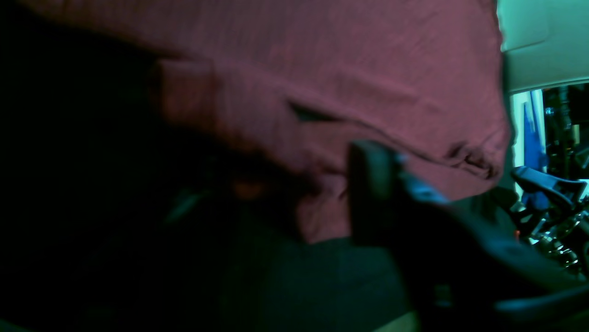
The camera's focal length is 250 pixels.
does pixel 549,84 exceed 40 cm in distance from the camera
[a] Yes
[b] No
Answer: [a]
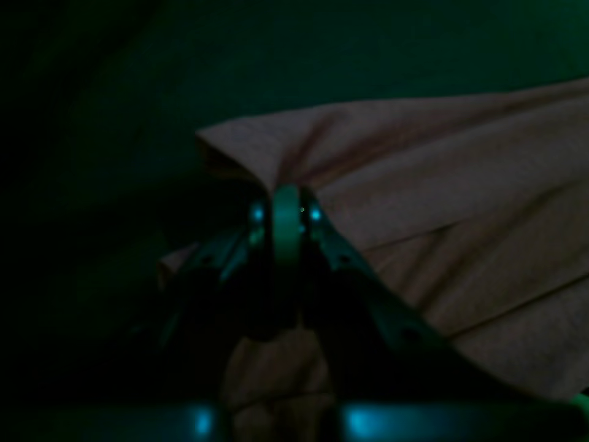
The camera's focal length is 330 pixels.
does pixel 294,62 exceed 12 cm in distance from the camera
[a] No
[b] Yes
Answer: [b]
